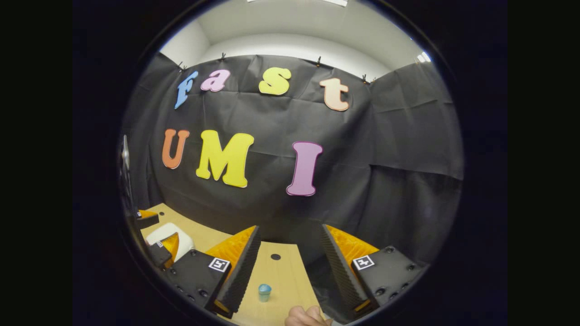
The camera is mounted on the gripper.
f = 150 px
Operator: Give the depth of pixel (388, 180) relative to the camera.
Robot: About 69.3 cm
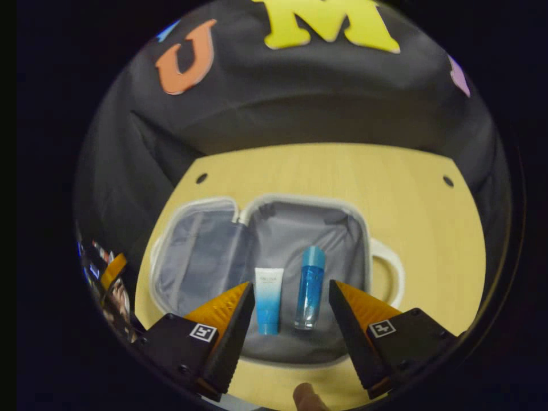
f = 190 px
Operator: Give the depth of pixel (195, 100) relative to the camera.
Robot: About 43.2 cm
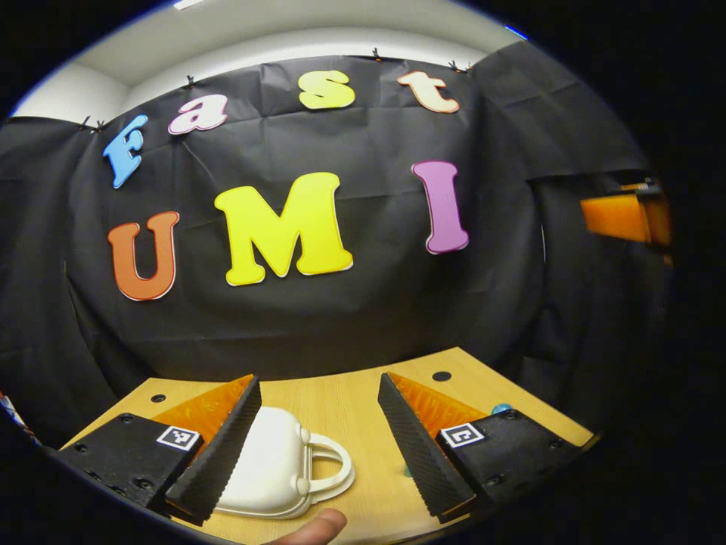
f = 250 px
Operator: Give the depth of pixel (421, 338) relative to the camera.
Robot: About 65.1 cm
